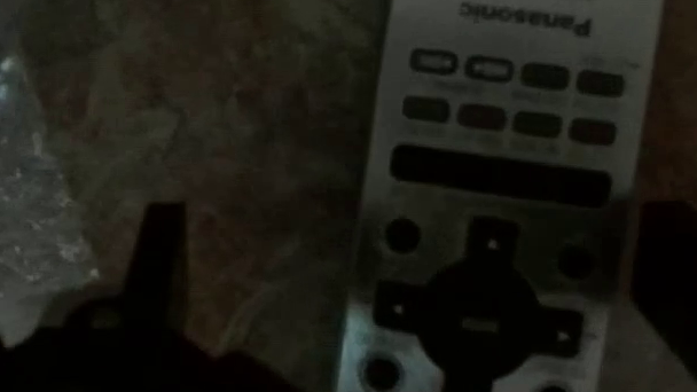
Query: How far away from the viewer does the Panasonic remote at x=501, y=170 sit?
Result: 15.4 cm
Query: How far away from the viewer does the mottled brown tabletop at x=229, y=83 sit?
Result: 17.7 cm
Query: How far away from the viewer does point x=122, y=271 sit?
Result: 18.0 cm
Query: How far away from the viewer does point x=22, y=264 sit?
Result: 17.8 cm
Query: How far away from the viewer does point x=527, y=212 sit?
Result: 15.5 cm
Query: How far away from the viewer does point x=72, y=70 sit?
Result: 17.5 cm
